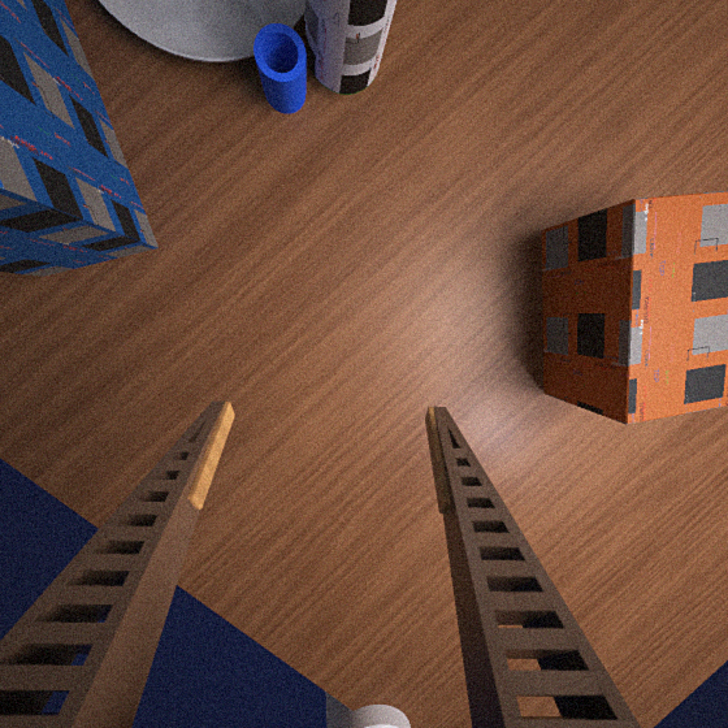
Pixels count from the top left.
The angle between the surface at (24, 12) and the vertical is 0 deg.
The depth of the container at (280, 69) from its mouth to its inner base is 3.1 centimetres.
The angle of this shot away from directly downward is 13 deg.
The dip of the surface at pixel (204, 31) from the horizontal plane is 0 deg.
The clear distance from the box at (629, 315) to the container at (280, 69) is 21.4 centimetres.
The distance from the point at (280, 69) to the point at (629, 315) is 29.1 centimetres.
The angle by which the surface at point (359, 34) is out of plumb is 0 deg.
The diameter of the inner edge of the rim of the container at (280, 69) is 2.2 centimetres.
